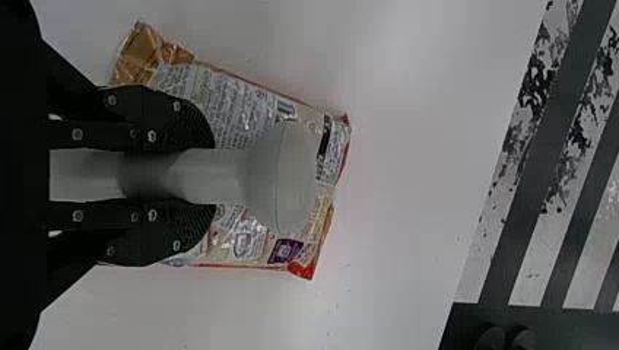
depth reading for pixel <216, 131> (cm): 22.6
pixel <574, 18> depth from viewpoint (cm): 174.4
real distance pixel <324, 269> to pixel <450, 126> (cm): 24.1
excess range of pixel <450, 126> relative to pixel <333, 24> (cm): 9.8
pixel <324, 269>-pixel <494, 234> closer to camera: pixel <324, 269>
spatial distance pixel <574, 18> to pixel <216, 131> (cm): 229.6
